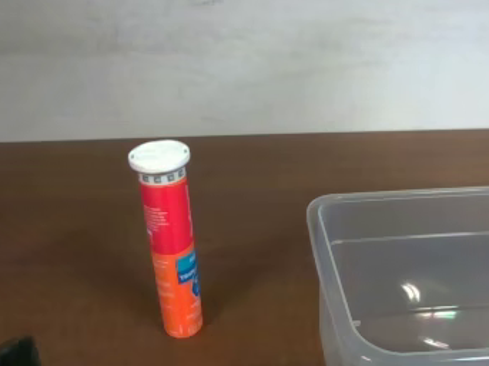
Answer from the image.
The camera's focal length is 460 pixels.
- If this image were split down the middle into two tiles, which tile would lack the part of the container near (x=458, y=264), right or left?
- left
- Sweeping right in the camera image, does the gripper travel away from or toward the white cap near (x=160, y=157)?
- away from
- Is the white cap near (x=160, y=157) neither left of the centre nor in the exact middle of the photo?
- no
